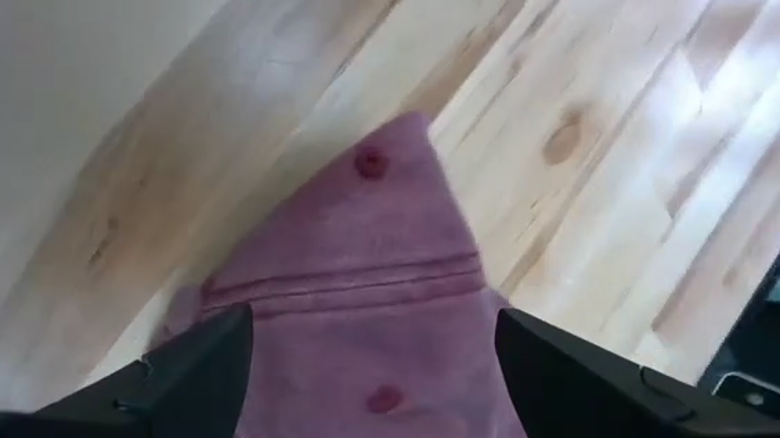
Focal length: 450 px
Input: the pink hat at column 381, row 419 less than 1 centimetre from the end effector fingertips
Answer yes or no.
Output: No.
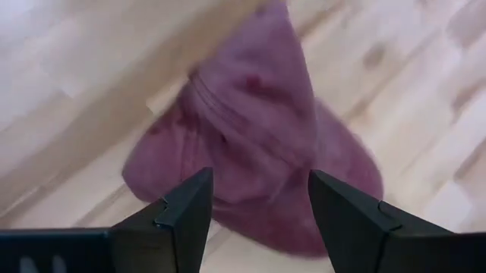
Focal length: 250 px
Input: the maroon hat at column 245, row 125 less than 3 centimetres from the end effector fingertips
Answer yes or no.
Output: No.
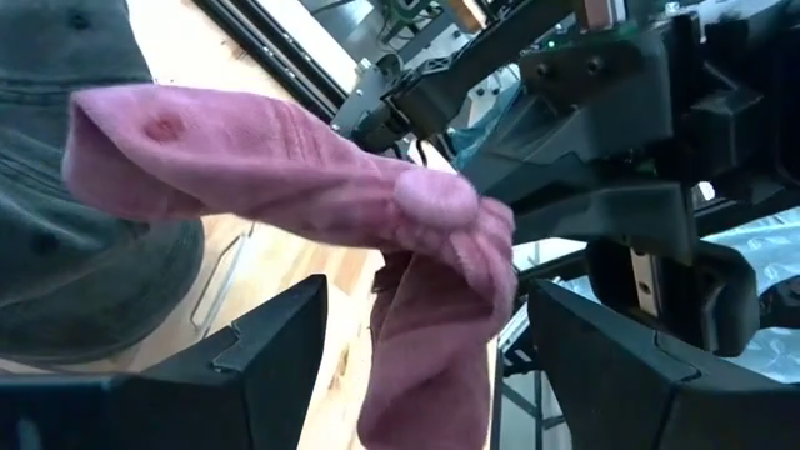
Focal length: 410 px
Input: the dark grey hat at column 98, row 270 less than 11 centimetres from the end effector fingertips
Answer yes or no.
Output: No.
